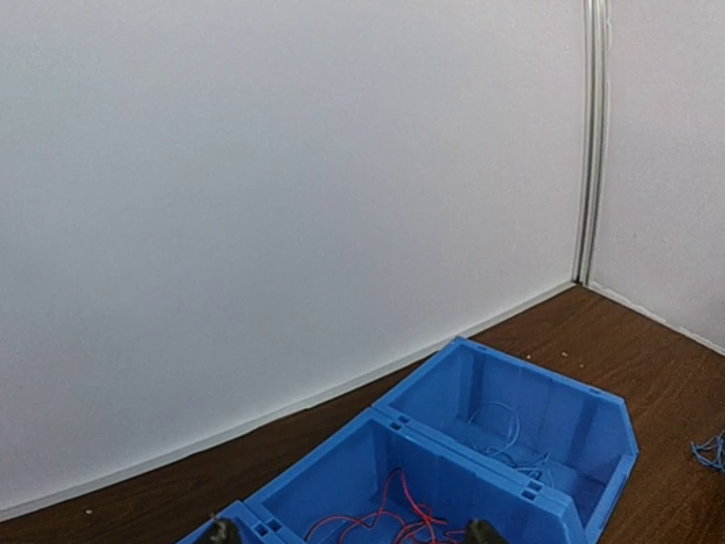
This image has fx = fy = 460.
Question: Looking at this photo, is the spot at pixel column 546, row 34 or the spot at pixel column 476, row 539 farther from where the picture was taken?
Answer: the spot at pixel column 546, row 34

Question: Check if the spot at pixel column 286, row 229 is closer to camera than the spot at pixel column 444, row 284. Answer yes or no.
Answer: yes

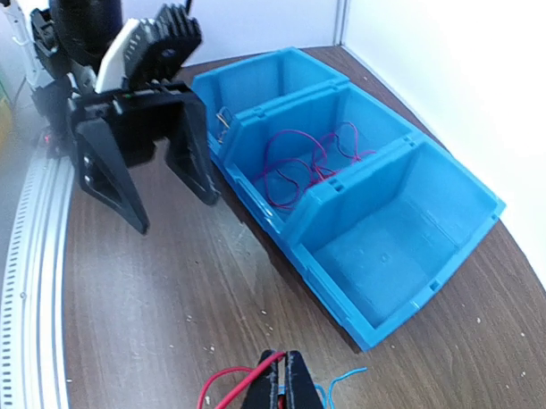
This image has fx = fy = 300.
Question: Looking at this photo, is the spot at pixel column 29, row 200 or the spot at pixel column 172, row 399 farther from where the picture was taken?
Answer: the spot at pixel column 29, row 200

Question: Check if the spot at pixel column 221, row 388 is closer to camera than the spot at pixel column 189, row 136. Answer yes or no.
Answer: no

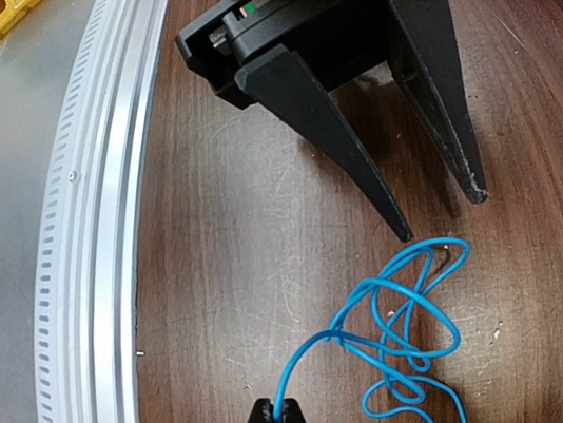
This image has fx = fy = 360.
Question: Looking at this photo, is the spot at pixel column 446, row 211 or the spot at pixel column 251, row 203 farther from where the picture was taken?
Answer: the spot at pixel column 251, row 203

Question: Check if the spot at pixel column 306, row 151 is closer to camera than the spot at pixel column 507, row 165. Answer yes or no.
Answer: no

